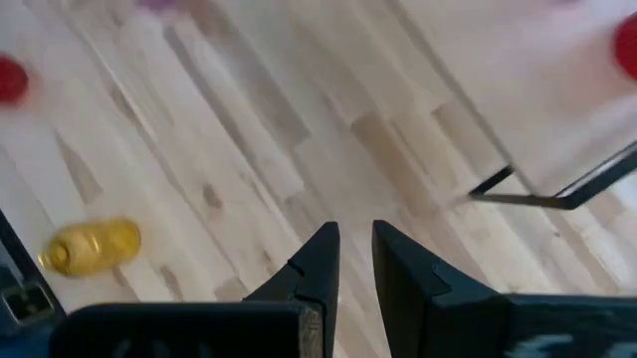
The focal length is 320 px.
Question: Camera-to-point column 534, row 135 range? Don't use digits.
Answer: two hundred fifty millimetres

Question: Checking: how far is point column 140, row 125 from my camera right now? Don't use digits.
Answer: four hundred twenty-four millimetres

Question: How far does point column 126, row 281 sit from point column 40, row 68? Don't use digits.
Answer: three hundred fifteen millimetres

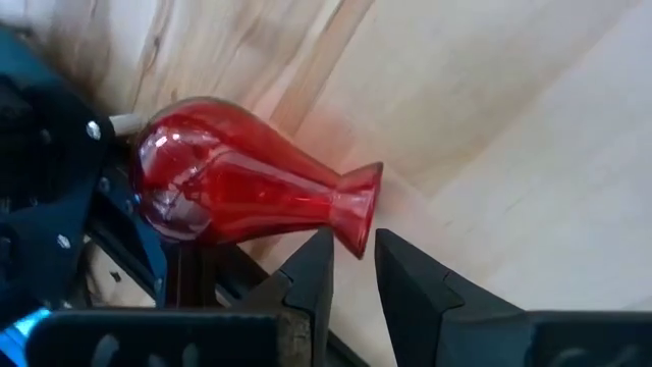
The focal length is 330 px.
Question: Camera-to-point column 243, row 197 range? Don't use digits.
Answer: one hundred thirty millimetres

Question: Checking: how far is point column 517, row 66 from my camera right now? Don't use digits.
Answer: one hundred twenty-seven millimetres

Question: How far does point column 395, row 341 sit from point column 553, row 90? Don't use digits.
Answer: one hundred eleven millimetres

